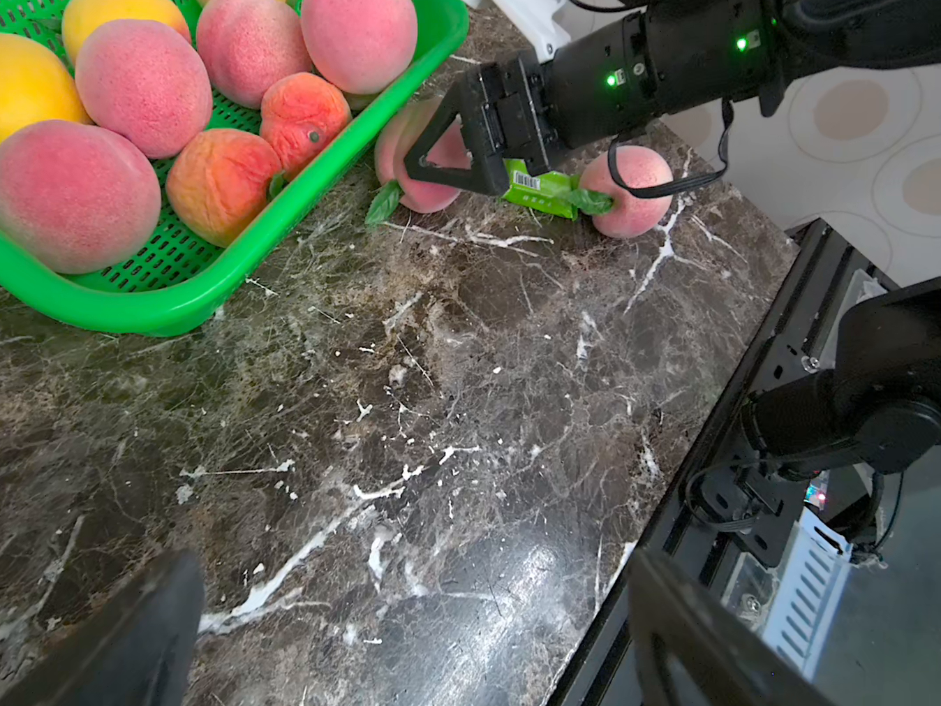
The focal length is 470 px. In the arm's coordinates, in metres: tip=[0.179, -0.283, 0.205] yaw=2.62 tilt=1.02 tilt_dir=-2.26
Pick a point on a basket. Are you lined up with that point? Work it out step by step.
Basket: pixel (151, 320)
Where the gripper would land if lowered vertically: (319, 586)
Error right in the picture ≈ -0.091 m
Error up in the picture ≈ 0.094 m
Picture right, in the arm's axes = (cos(yaw), sin(yaw)) = (cos(2.62), sin(2.62)) = (-0.867, 0.498)
Picture up, in the arm's axes = (-sin(yaw), cos(yaw)) = (-0.498, -0.867)
Move = error right × picture right + error up × picture up = -0.091 × (-0.867, 0.498) + 0.094 × (-0.498, -0.867) = (0.032, -0.127) m
Goal = tip + move = (0.179, -0.283) + (0.032, -0.127) = (0.211, -0.410) m
Length of the move = √(0.032² + (-0.127)²) = 0.131 m
Lined up (within 0.02 m)? 0.131 ≥ 0.02, so no
